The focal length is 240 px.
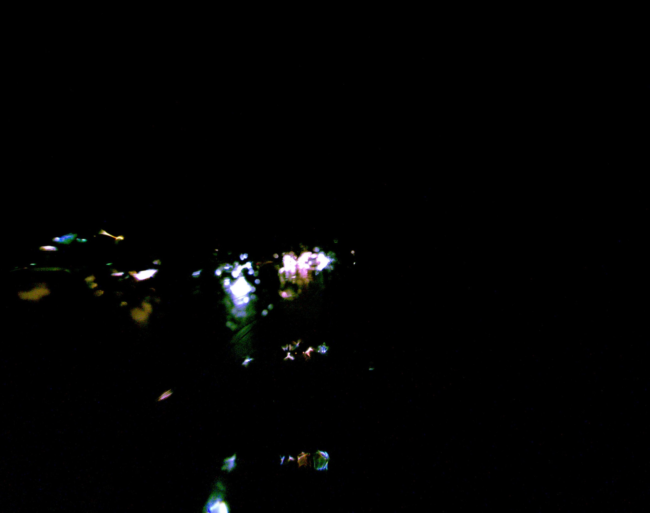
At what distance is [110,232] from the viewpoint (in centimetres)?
4109

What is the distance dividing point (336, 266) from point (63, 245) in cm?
3271

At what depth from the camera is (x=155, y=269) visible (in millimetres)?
11027

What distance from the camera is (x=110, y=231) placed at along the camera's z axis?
4100 cm

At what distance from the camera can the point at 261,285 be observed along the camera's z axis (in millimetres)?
14018

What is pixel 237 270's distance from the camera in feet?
67.8

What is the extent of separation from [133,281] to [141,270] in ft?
1.75

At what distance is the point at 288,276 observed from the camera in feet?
62.9

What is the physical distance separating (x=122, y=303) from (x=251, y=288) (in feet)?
17.0

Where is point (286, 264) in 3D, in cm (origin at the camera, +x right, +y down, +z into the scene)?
(-768, 166, 4293)

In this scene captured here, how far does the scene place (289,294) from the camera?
33.4ft

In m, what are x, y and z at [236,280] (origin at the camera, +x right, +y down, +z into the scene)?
(-6.44, 1.75, 16.89)

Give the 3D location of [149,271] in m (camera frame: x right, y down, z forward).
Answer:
(-7.89, 0.71, 10.65)

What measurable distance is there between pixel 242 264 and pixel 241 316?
50.4 ft

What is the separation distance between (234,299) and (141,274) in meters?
4.89

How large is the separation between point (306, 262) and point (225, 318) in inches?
2097

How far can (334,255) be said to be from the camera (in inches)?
1603

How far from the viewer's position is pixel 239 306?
25.3 ft
